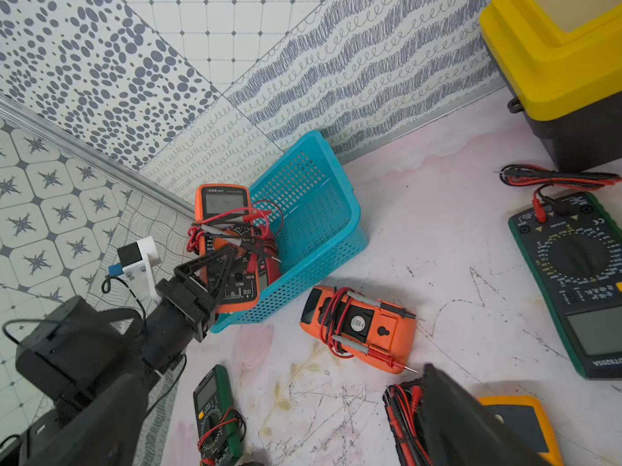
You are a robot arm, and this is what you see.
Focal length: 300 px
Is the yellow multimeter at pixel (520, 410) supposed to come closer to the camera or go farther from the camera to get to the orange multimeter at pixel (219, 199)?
Farther

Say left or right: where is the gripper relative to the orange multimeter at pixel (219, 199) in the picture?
Right

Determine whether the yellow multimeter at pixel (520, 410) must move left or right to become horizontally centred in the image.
Left

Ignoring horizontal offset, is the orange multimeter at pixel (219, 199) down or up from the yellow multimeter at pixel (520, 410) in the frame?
Up

